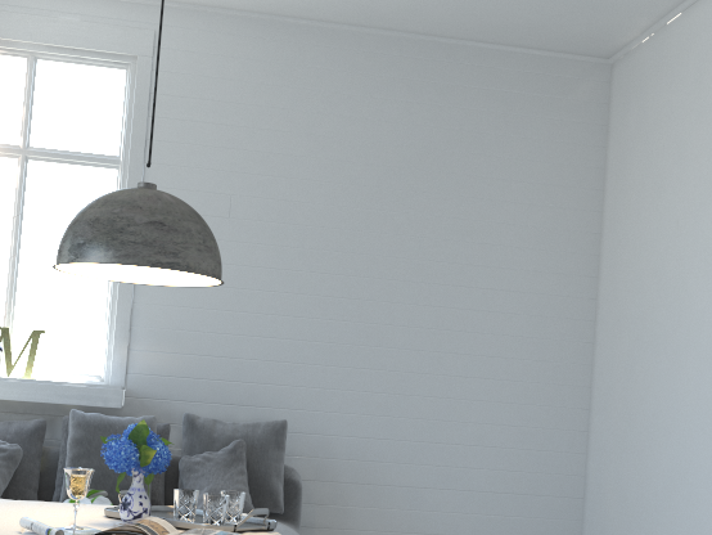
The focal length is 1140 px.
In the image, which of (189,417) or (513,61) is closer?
(189,417)

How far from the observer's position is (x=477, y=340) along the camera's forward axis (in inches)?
295

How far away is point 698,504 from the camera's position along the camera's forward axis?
5918 mm

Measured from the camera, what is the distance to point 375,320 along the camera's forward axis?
7.39 metres

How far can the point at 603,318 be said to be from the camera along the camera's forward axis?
750 centimetres

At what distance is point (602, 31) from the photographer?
7.33 metres

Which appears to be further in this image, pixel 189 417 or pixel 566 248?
pixel 566 248

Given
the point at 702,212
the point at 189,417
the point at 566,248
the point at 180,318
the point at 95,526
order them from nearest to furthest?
1. the point at 95,526
2. the point at 702,212
3. the point at 189,417
4. the point at 180,318
5. the point at 566,248

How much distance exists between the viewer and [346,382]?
288 inches

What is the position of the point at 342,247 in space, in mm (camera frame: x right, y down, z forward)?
(-87, -126, 7412)

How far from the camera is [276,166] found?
740 centimetres

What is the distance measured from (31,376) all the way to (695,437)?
153 inches

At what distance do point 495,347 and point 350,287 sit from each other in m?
1.05

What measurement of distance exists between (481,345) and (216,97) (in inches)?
92.4

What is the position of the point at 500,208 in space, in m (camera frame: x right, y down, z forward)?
(0.96, -0.38, 7.63)

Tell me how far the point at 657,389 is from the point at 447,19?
2.65 m

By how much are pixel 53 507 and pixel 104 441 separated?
0.52 meters

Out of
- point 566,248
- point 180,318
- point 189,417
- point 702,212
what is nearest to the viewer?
point 702,212

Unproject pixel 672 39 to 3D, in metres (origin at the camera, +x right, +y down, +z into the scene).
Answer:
(1.88, -1.35, 6.92)

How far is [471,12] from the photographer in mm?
7169

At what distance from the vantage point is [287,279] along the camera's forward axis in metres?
7.33

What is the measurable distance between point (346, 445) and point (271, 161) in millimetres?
1887

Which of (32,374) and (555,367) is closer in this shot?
(32,374)
